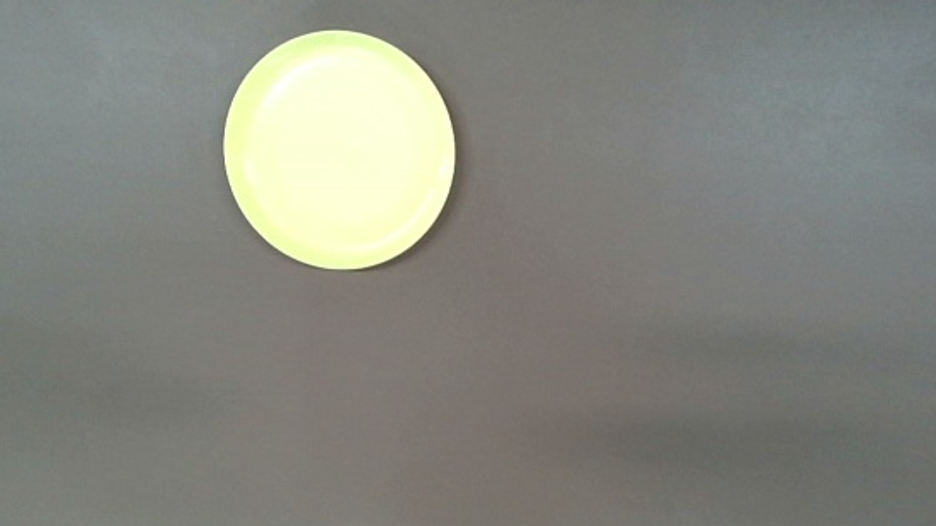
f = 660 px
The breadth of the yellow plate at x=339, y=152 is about 18.8 cm.
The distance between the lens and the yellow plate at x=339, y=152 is 53.9 cm.
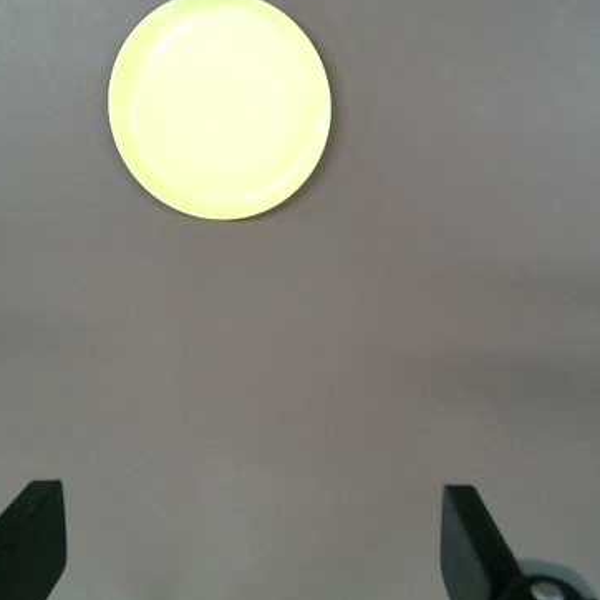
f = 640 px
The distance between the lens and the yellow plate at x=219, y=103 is 54.5 cm.
